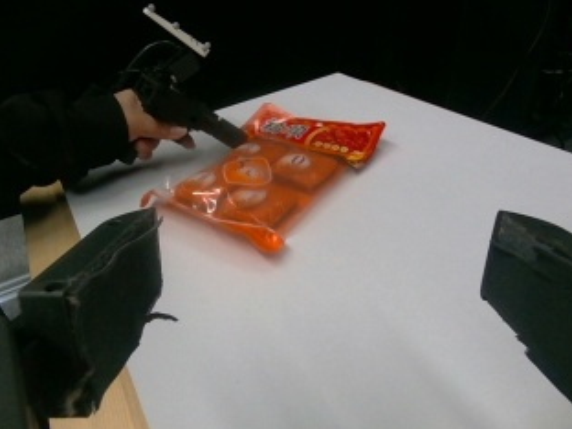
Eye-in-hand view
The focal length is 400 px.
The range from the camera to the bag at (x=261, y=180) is 42.9 centimetres.
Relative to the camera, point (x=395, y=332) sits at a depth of 28.1 centimetres.
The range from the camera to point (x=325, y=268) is 33.6 centimetres.
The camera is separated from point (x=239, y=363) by 27.1 centimetres.
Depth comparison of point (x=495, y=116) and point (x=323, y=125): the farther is point (x=495, y=116).
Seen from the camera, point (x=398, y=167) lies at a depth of 45.4 centimetres.
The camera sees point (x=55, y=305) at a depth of 6.1 centimetres.
